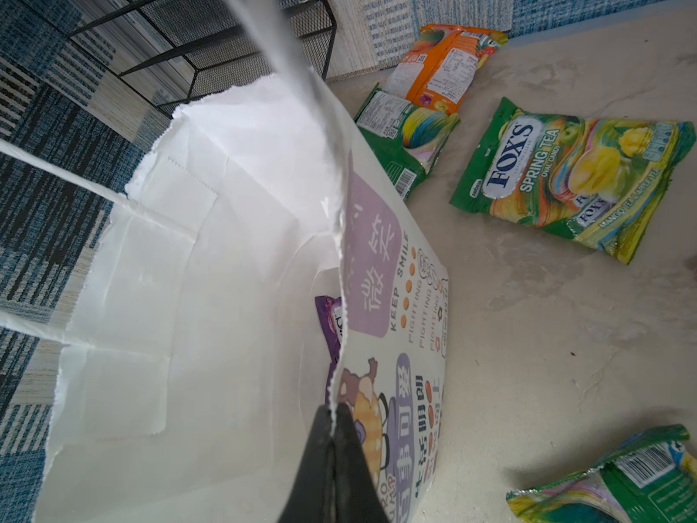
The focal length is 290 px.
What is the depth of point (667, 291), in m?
0.25
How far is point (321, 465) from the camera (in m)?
0.07
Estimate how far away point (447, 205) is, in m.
0.36
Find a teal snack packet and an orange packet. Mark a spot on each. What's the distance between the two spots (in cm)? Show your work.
Teal snack packet: at (404, 131), depth ≈ 38.3 cm
Orange packet: at (431, 79), depth ≈ 39.6 cm
Gap in the image plane ≈ 8.1 cm
Depth gap = 39.6 - 38.3 = 1.3 cm
Distance = sqrt(gap in the image plane^2 + depth gap^2) = sqrt(8.1^2 + 1.3^2) = 8.2 cm
